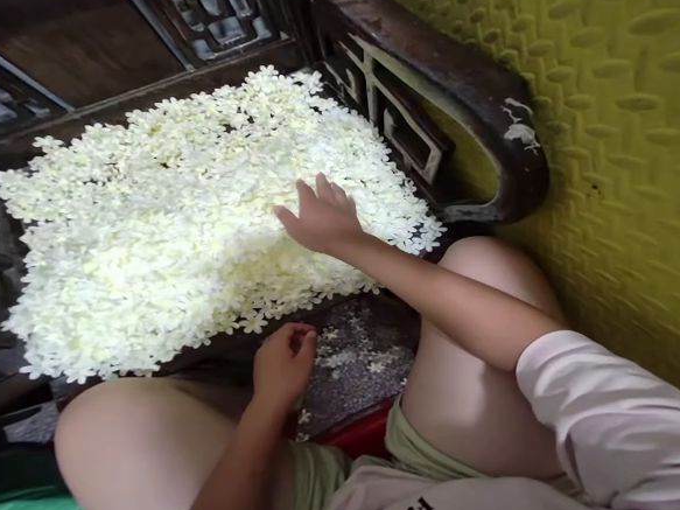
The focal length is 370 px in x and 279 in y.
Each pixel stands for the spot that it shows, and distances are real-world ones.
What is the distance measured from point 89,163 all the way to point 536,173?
0.61 m

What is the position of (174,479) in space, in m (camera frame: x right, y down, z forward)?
(-0.142, 0.256, 0.341)

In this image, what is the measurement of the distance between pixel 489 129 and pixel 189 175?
1.324 feet

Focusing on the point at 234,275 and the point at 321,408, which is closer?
the point at 234,275

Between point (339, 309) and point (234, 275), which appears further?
point (339, 309)

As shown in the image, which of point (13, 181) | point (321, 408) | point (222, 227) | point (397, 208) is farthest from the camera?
point (321, 408)

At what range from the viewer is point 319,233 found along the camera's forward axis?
0.37 meters

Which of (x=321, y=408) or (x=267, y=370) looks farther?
(x=321, y=408)

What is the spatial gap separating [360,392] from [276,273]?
1.635ft

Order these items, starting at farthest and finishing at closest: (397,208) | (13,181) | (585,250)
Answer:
1. (13,181)
2. (397,208)
3. (585,250)

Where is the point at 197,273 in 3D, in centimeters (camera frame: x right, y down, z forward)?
(-15.1, 2.5, 39.7)

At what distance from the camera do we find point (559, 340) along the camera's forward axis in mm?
265

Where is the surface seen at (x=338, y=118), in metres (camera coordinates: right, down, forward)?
(-0.001, -0.253, 0.500)

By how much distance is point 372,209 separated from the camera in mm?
501

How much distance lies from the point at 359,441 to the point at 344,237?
338 mm

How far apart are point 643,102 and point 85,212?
2.109 ft

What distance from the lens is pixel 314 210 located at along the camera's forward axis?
0.40m

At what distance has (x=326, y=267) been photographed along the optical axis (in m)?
0.46

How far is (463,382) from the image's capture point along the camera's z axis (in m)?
0.36

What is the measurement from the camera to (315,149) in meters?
0.45

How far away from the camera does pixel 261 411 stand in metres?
0.37

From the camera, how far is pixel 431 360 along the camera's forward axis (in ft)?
1.29

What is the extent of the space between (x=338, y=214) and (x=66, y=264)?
0.32 metres
